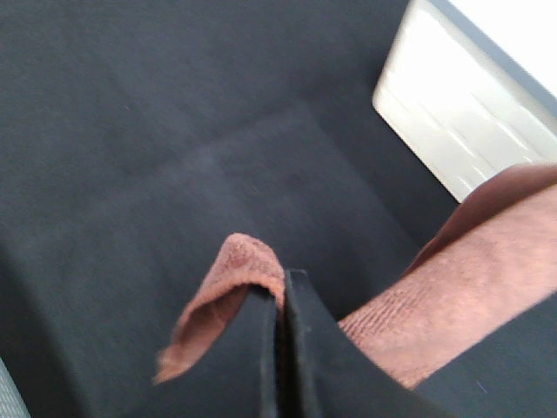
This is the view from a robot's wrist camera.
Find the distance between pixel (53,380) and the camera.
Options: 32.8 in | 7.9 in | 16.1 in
16.1 in
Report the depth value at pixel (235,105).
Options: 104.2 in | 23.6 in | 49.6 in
23.6 in
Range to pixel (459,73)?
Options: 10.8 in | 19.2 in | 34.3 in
19.2 in
